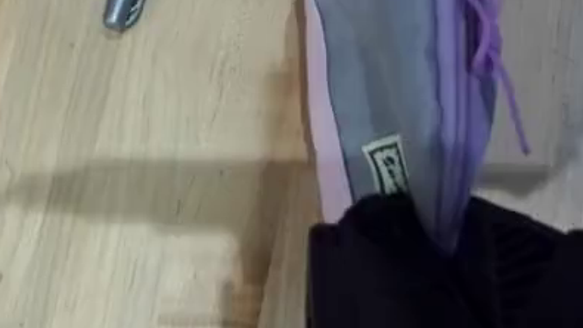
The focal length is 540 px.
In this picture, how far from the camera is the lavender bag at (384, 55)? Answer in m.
0.192 m
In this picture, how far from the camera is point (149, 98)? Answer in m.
0.258 m
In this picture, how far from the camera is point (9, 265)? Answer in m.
0.242 m
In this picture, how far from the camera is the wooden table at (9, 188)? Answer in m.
0.246 m
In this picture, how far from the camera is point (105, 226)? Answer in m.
0.249 m
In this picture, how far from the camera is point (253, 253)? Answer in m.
0.256 m
